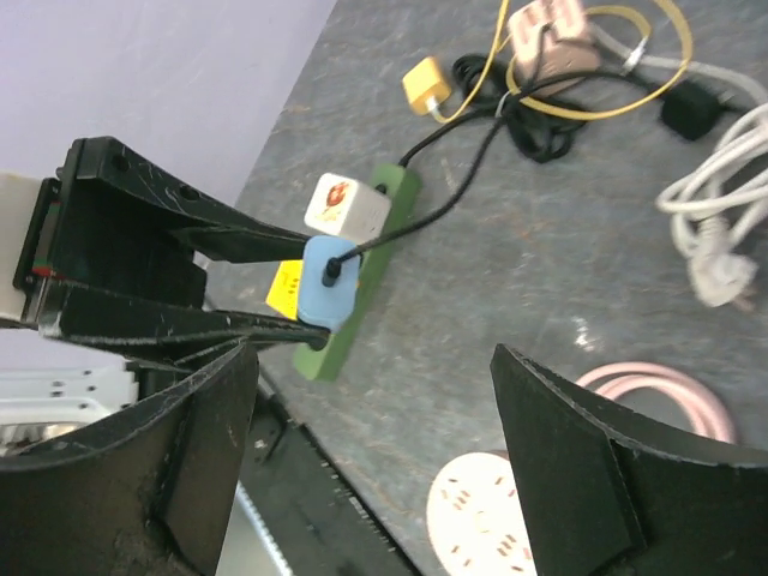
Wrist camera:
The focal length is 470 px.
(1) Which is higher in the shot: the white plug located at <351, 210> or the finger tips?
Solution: The white plug located at <351, 210>.
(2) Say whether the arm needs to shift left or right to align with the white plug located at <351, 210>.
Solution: Left.
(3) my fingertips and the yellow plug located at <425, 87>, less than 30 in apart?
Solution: Yes.
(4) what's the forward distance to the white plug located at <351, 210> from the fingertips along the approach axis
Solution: 10.4 in.
